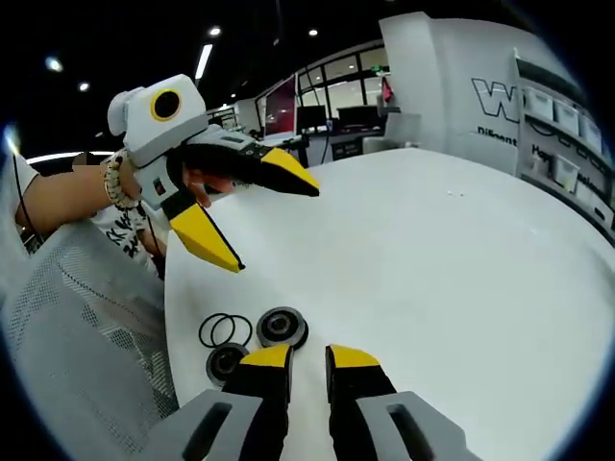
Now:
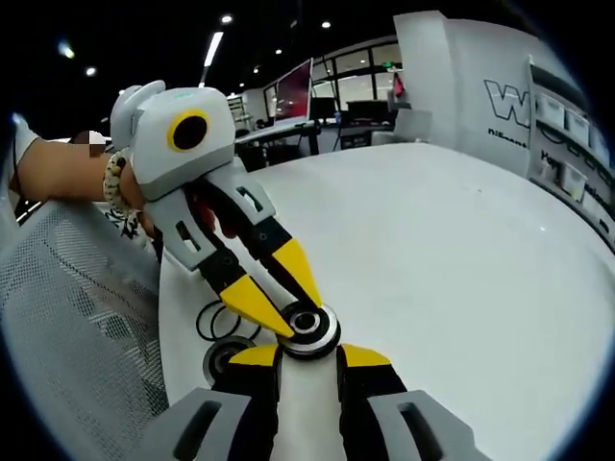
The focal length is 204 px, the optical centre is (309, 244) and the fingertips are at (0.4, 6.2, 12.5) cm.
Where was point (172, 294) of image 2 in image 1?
[177, 307]
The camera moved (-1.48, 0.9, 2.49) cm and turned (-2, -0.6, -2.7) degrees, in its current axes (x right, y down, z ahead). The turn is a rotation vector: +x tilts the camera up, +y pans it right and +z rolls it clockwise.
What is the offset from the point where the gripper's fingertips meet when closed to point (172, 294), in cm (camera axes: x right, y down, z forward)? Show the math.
Match in image 1: (177, 307)
Lens distortion: too large to triangulate
Depth by eye ≈ 18.0 cm
Right of the camera ≈ -14.9 cm
Down from the camera ≈ 5.4 cm
Offset = (right, down, depth) - fingertips = (-14.9, 5.4, 18.0) - (0.4, 6.2, 12.5) = (-15.3, -0.8, 5.5) cm
Between the fingers? no
